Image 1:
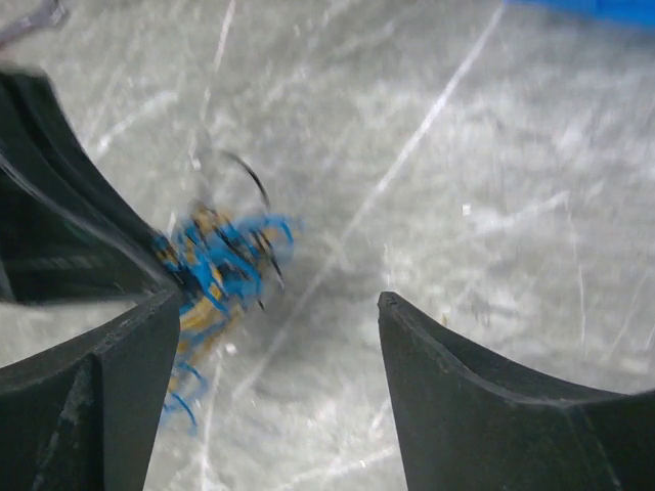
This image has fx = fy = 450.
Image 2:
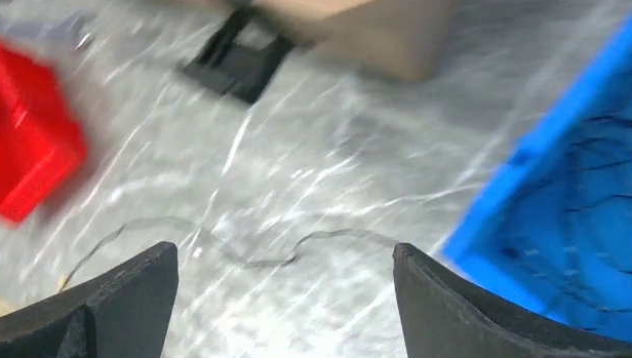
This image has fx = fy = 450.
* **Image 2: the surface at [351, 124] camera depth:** 37.9 centimetres
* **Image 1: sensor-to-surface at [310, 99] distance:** 30.0 centimetres
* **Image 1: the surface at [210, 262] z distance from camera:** 19.3 centimetres
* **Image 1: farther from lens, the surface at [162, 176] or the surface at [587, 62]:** the surface at [162, 176]
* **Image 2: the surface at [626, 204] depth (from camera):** 29.6 centimetres
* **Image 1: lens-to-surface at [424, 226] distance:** 25.2 centimetres
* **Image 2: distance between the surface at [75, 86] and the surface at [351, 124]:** 33.8 centimetres
